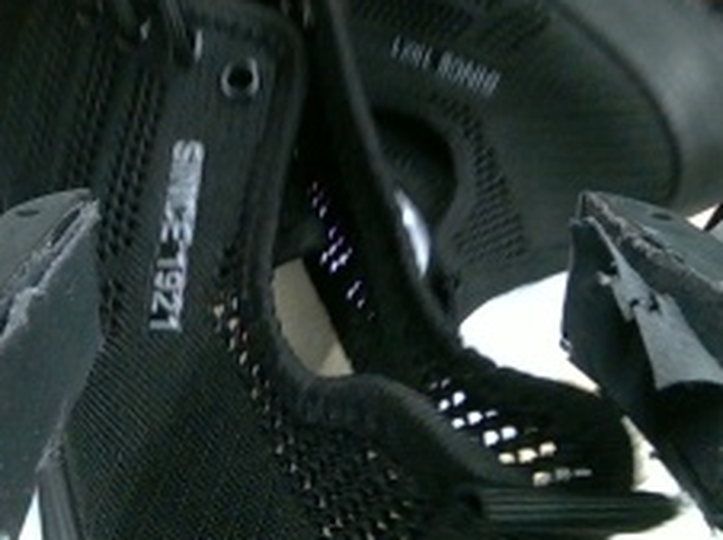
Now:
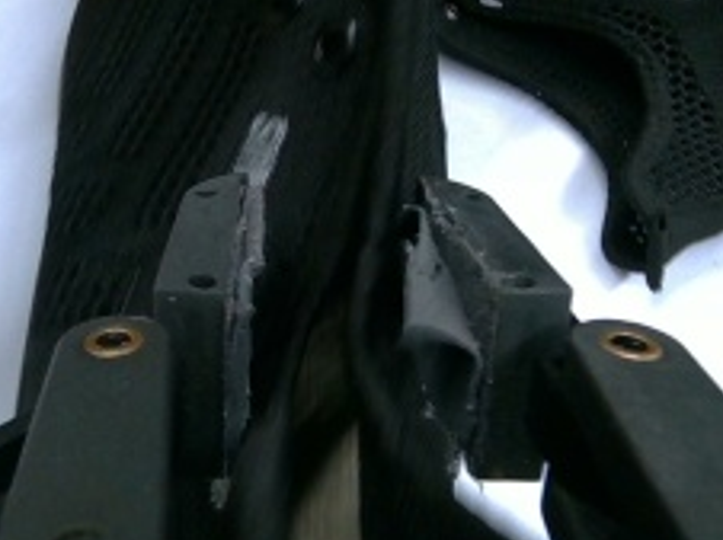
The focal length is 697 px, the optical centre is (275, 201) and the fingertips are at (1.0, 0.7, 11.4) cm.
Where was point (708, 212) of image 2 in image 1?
[499, 272]
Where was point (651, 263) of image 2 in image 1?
[451, 317]
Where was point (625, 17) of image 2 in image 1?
[442, 105]
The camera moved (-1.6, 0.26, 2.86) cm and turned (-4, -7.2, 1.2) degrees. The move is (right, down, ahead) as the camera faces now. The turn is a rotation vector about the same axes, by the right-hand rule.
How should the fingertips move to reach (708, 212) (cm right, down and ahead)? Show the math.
Match in image 1: (499, 272)
Lens distortion: small
Corrected for the turn = (499, 272) rotated by (4, 7.2, -1.2) degrees = (600, 220)
Parallax in x = 600 - 708 = -108 px
Pixels from centre = 600 - 275 = 325 px
Depth = (focal length * move right - pixels from centre * move ahead) / parallax = (697 * (-1.6) - 325 * 2.86) / (-108) = (-1115.2 - 929.5) / (-108) = -2044.7 / (-108) = 18.9 cm
Right of the camera = (x - centre x) * depth / focal length = (708 - 275) * 18.9 / 697 = 11.7 cm
Down from the camera = (y - centre y) * depth / focal length = (212 - 201) * 18.9 / 697 = 0.3 cm
Offset = (right, down, depth) - fingertips = (11.7, 0.3, 18.9) - (1.0, 0.7, 11.4) = (10.7, -0.4, 7.5) cm
Between the fingers? no
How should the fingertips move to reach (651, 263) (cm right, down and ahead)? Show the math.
Match in image 1: (451, 317)
Lens distortion: small
Corrected for the turn = (451, 317) rotated by (4, 7.2, -1.2) degrees = (548, 266)
Parallax in x = 548 - 651 = -103 px
Pixels from centre = 548 - 275 = 273 px
Depth = (focal length * move right - pixels from centre * move ahead) / parallax = (697 * (-1.6) - 273 * 2.86) / (-103) = (-1115.2 - 780.78) / (-103) = -1895.98 / (-103) = 18.4 cm
Right of the camera = (x - centre x) * depth / focal length = (651 - 275) * 18.4 / 697 = 9.9 cm
Down from the camera = (y - centre y) * depth / focal length = (263 - 201) * 18.4 / 697 = 1.6 cm
Offset = (right, down, depth) - fingertips = (9.9, 1.6, 18.4) - (1.0, 0.7, 11.4) = (8.9, 0.9, 7.0) cm
Between the fingers? no
